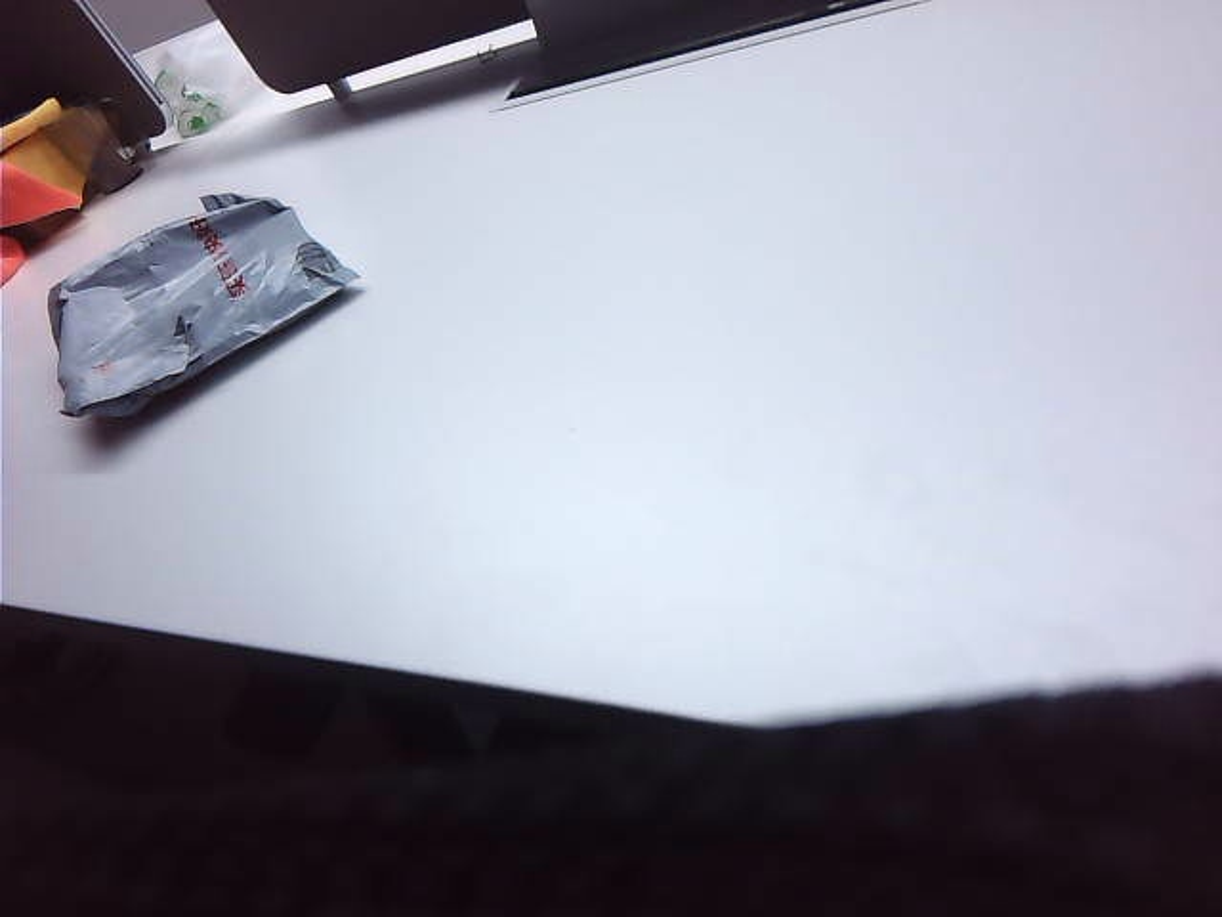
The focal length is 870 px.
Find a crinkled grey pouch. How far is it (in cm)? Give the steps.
Location: (205, 285)
Opposite edges: (60, 367), (301, 228)
Span in pixels = sqrt((301 - 60)^2 + (367 - 228)^2) = 278 px
Actual span ≈ 21.3 cm
Depth = focal length * actual span / span in pixels = 870 * 21.3 / 278 = 66.7 cm
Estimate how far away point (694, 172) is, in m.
0.59
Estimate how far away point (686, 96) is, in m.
0.70
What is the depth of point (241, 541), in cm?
48.5
